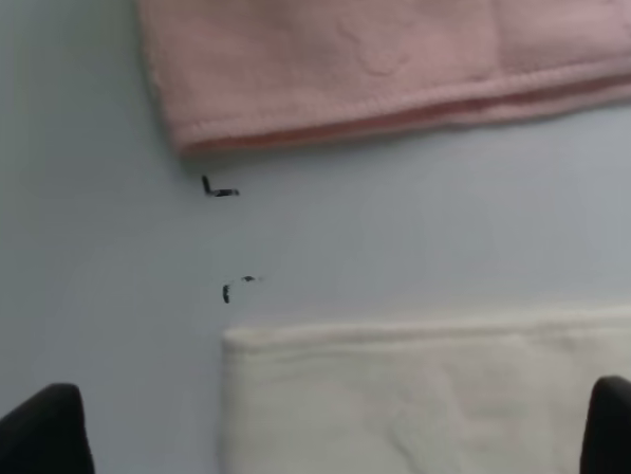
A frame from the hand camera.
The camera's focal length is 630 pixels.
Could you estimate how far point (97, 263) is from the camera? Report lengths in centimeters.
21.9
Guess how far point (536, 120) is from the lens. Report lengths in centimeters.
21.0
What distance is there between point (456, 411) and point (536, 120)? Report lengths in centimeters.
9.9
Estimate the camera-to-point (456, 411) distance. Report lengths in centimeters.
21.2
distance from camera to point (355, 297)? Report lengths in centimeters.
21.4
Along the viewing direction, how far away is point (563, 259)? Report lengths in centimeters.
21.2
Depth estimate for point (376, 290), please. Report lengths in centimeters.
21.4
